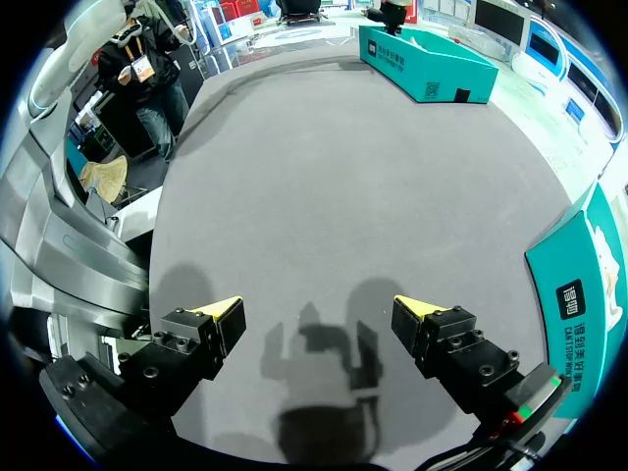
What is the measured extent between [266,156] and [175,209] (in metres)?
0.203

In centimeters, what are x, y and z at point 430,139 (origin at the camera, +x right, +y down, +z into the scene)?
(21.4, -16.5, 33.3)

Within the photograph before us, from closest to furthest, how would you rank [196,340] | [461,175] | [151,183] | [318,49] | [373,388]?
[196,340], [373,388], [461,175], [318,49], [151,183]

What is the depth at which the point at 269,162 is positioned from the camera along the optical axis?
0.345 m

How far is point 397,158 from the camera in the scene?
318 millimetres

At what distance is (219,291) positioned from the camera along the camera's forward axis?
0.816ft

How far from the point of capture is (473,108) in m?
0.383

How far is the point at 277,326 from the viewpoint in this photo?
0.223 metres

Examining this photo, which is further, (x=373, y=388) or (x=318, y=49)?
(x=318, y=49)

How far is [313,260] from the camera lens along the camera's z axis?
256mm

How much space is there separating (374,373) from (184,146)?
1.937 ft

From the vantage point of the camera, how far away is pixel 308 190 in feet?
1.003

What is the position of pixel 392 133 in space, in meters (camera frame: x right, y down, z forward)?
(0.140, -0.173, 0.347)

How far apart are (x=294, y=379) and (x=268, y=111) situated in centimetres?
51.4

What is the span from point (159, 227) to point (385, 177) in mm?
414

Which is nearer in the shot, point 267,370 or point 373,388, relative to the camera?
point 373,388

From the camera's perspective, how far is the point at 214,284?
25.4cm

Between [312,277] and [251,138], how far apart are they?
0.306 meters

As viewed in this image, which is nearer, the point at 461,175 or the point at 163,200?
the point at 461,175

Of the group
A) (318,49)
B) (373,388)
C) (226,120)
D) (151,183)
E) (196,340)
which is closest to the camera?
(196,340)

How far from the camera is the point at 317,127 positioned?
37.6cm

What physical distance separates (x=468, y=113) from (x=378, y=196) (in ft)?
1.308

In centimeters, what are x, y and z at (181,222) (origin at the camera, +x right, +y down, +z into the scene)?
(-24.3, -0.6, 31.1)
